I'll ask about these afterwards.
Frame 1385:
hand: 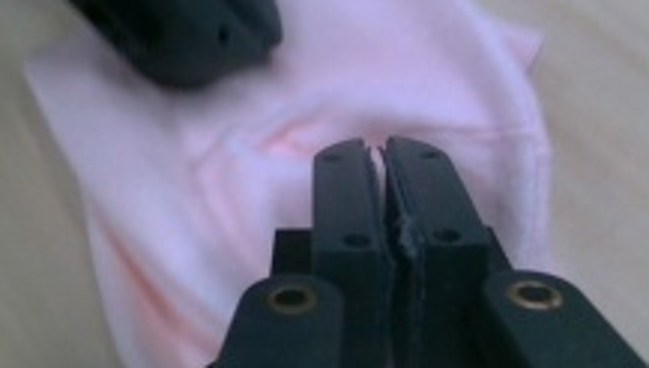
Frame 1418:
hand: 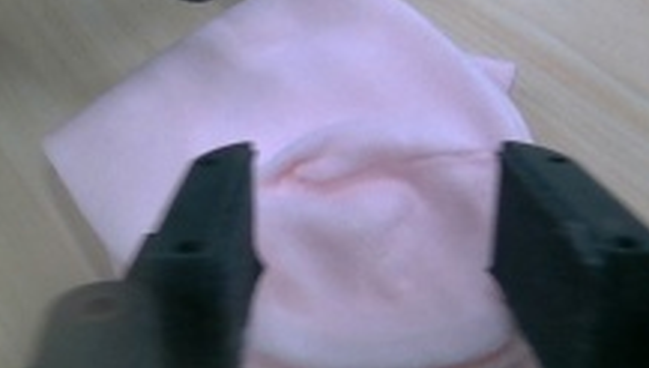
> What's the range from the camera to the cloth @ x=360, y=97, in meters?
about 0.118 meters
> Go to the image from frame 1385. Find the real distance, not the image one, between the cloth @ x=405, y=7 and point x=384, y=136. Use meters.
about 0.028 meters
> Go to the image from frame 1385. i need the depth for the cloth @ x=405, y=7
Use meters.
about 0.124 meters
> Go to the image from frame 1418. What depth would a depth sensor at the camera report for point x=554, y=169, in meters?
about 0.086 meters
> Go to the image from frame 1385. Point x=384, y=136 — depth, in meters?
about 0.114 meters
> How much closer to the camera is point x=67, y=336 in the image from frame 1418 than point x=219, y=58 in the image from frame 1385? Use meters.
0.052 meters
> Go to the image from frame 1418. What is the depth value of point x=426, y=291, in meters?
about 0.096 meters
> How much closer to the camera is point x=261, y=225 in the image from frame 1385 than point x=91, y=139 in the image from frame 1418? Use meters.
0.021 meters
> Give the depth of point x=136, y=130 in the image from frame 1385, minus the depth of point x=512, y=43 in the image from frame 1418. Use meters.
-0.042 meters
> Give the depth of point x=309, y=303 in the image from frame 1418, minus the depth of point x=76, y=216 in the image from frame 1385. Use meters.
-0.028 meters
